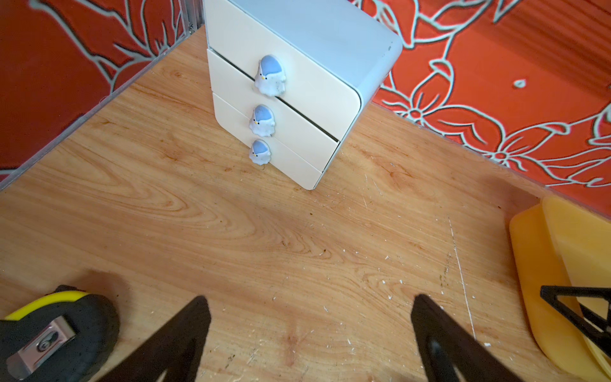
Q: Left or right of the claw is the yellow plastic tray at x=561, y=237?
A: Right, no doubt.
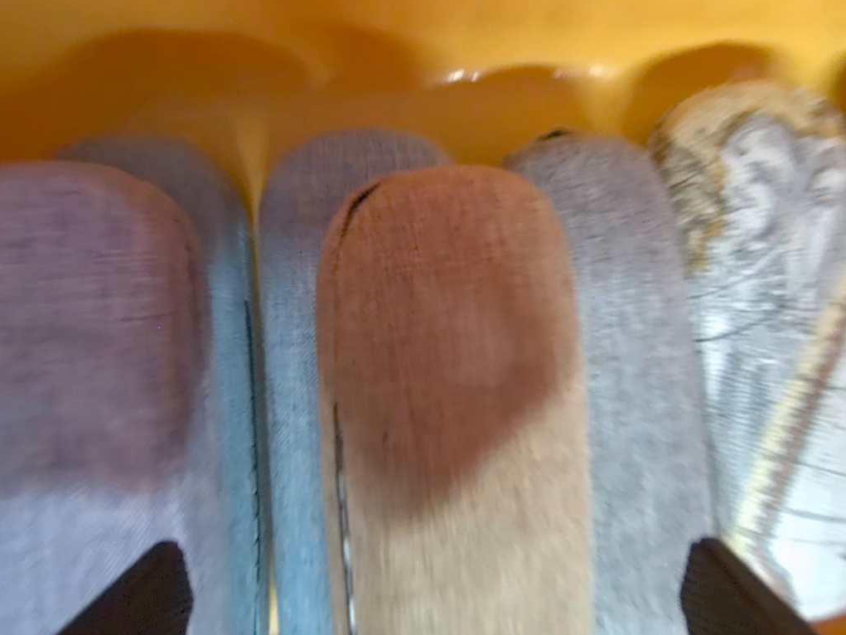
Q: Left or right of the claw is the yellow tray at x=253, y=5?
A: Left, no doubt.
